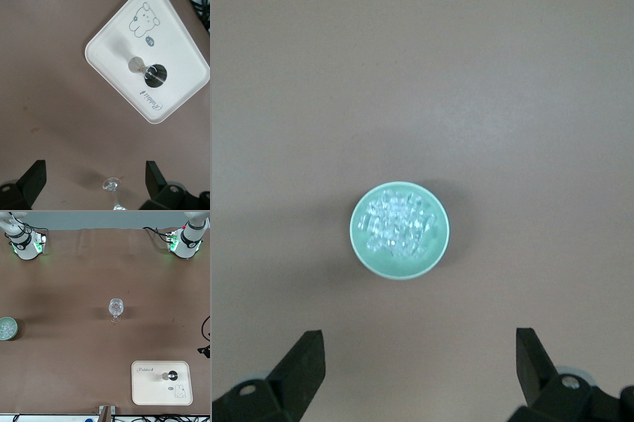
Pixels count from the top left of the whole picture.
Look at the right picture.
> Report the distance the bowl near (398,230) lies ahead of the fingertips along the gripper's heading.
33.0 cm
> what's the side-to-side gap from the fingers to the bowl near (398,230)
4.9 cm left
